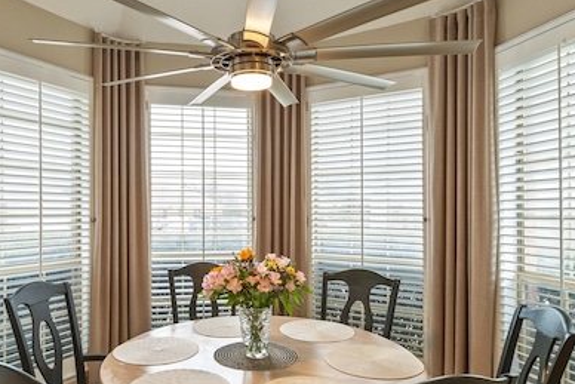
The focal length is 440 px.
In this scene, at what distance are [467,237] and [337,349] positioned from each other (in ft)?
4.43

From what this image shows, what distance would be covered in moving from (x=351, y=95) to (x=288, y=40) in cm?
179

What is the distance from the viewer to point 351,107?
3558 mm

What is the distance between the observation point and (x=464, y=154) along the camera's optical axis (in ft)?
9.98

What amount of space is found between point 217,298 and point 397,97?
219cm

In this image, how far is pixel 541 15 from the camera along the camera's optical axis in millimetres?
2711

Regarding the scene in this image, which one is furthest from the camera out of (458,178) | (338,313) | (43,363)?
(338,313)

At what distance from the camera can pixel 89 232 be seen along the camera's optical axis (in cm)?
308

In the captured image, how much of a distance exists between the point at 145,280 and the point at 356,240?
5.44ft

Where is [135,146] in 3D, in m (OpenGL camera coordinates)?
(-1.17, 0.35, -3.26)

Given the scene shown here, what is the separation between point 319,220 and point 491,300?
132 cm

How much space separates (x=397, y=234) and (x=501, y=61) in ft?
4.22

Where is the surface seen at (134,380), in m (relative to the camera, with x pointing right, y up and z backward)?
(-0.60, -0.74, -1.63)

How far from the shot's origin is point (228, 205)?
3.64 metres

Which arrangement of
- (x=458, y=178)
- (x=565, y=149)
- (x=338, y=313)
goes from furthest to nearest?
(x=338, y=313) > (x=458, y=178) > (x=565, y=149)

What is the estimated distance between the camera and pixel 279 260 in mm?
1962

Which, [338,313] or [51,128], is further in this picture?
[338,313]

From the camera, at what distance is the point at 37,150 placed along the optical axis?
2.74 m

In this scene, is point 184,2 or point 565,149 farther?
point 184,2

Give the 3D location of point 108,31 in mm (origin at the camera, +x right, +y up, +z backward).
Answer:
(-1349, 1205, -3197)

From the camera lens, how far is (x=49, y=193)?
2.81 m

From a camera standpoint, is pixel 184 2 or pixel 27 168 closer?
pixel 27 168

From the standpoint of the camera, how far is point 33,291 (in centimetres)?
211
